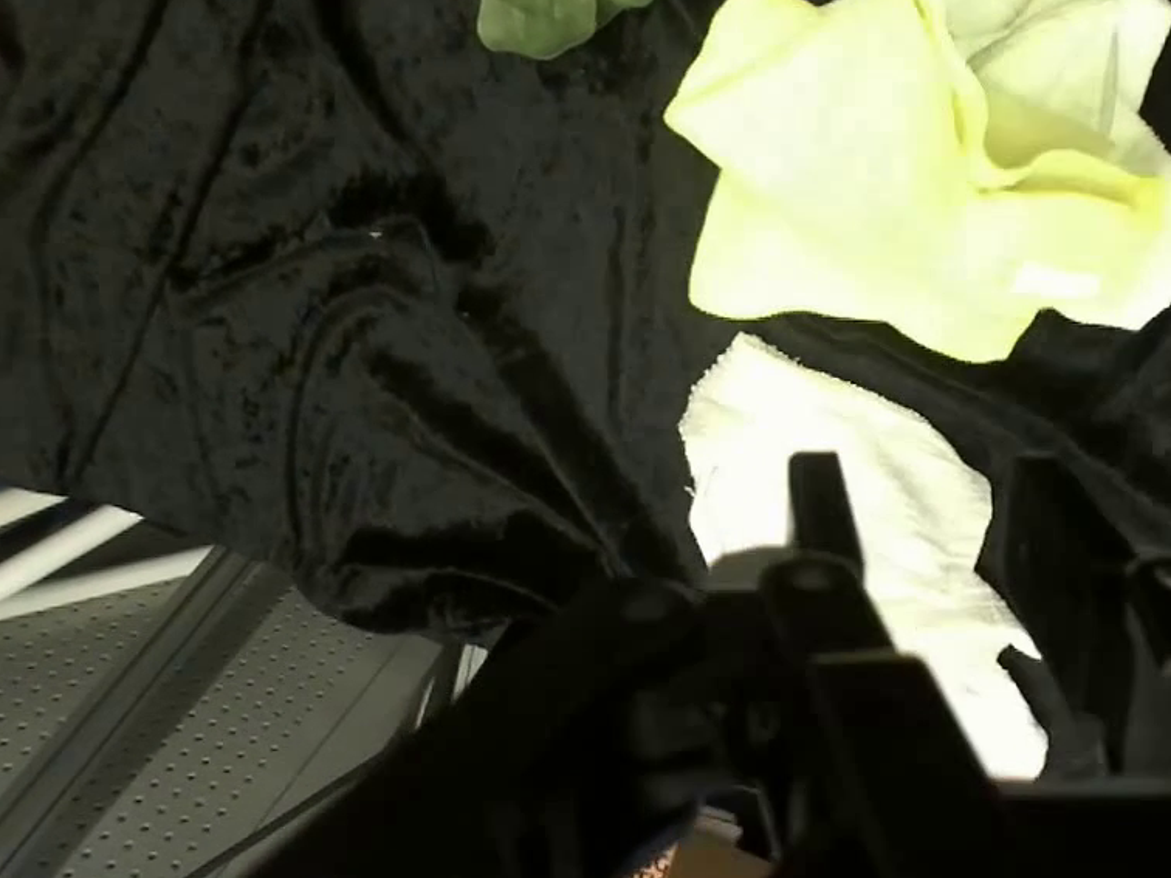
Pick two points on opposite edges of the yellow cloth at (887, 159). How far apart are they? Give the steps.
Real span: about 18.0 cm
Opposite edges: (713, 199), (1139, 103)
Span in pixels = sqrt((1139 - 713)^2 + (199 - 103)^2) = 437 px
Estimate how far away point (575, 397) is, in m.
0.57
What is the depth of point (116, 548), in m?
1.39
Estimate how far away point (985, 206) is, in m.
0.42
